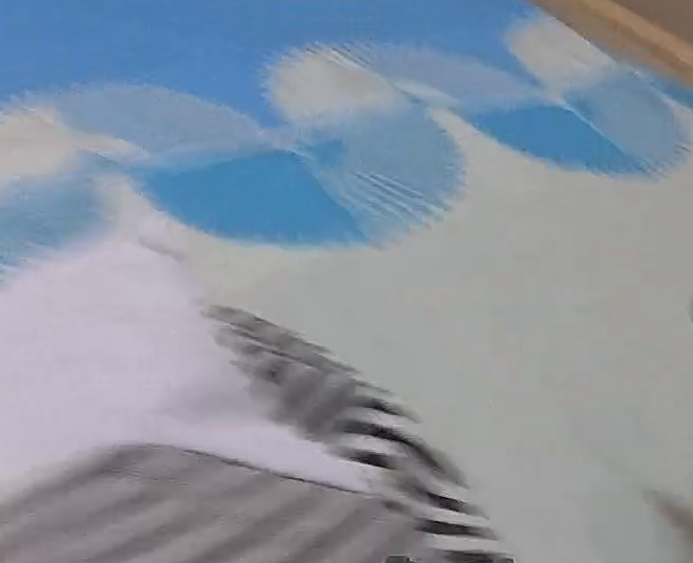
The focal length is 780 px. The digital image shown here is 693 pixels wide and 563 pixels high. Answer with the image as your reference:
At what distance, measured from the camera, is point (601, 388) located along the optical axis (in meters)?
0.410

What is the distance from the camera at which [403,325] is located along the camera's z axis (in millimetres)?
435

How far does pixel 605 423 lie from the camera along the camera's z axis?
389 millimetres

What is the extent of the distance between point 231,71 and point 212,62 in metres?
0.028

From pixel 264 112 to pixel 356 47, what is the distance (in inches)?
7.17

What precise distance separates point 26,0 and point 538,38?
598 millimetres

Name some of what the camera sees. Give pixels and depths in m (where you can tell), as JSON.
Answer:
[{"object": "small pale garment", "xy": [76, 410]}, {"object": "bed sheet", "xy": [579, 316], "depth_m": 0.459}]

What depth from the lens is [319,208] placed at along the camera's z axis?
522mm

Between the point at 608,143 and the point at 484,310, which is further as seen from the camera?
the point at 608,143

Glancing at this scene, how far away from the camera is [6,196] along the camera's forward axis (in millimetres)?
506

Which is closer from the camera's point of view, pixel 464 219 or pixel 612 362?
pixel 612 362

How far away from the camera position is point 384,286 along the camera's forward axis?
0.462 m

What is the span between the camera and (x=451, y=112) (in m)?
0.666

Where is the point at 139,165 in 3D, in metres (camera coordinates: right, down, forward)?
(-0.150, -0.086, 0.548)

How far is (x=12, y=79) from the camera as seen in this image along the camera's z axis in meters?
0.652

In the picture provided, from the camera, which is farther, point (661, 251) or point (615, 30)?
point (615, 30)

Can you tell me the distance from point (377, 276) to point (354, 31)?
0.421m

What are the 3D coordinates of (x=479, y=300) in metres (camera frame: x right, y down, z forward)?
(0.079, 0.011, 0.462)
